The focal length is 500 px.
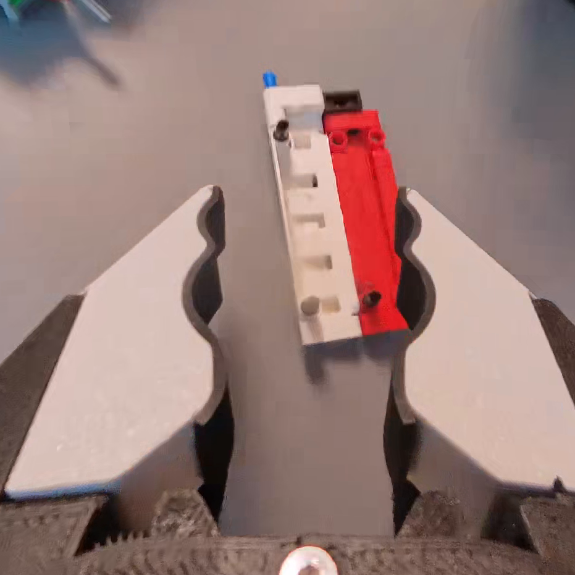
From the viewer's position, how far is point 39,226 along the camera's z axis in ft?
0.53

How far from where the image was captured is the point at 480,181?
0.728 ft

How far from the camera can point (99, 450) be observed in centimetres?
7.0

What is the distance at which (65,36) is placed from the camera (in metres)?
0.17

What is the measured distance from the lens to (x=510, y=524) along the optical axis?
64mm

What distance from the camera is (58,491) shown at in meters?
0.07

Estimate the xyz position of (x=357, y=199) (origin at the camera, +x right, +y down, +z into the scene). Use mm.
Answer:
(28, -36, 191)

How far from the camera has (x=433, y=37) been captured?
0.23m

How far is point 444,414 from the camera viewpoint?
7.3 cm

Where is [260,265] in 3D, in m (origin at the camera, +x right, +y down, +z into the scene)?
(-0.009, -0.010, 0.182)

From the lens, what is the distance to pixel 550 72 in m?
0.25
